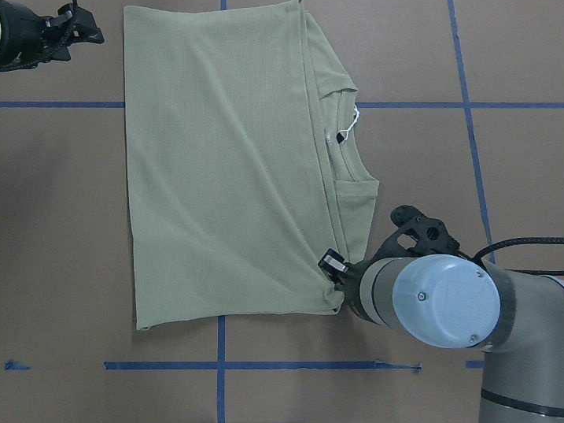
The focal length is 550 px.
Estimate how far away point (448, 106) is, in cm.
90.0
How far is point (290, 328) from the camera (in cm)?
77.2
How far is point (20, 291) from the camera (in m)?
0.791
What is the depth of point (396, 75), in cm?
92.5
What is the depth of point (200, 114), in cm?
88.4
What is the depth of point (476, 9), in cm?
97.1
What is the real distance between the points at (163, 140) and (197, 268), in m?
0.216
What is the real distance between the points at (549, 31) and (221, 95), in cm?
58.4
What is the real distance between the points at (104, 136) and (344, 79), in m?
0.402
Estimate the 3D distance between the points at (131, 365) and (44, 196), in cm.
28.5
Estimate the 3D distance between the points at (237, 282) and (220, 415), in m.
0.176
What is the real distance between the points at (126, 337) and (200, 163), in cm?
27.6
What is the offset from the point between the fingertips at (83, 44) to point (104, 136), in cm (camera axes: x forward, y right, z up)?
11.5, 0.1, -12.1
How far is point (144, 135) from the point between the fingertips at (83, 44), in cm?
16.8
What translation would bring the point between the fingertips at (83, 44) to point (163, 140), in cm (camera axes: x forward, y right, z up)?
9.9, 9.8, -12.8
